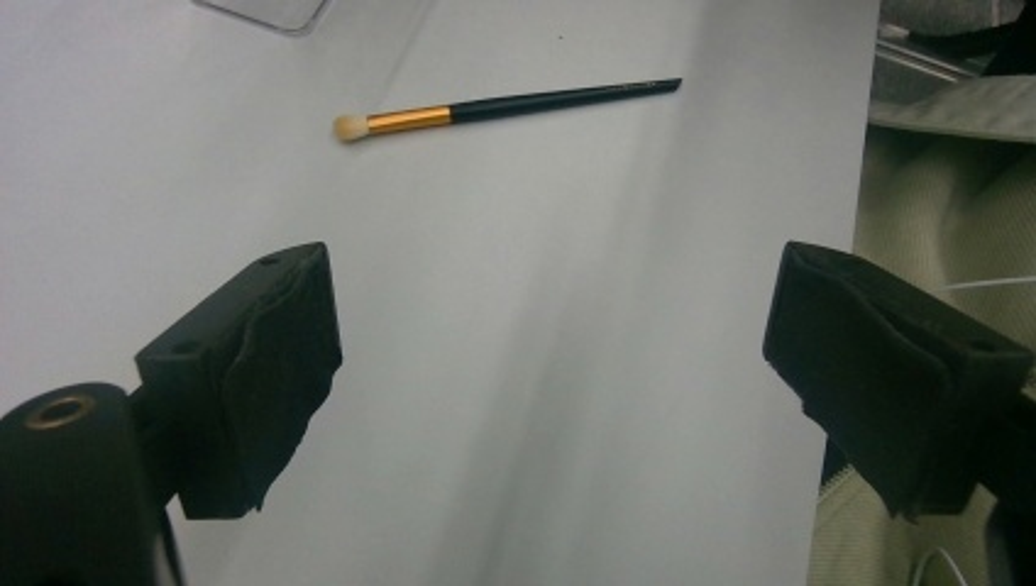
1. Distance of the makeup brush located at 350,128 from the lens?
216 mm
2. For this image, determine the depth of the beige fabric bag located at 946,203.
291 mm
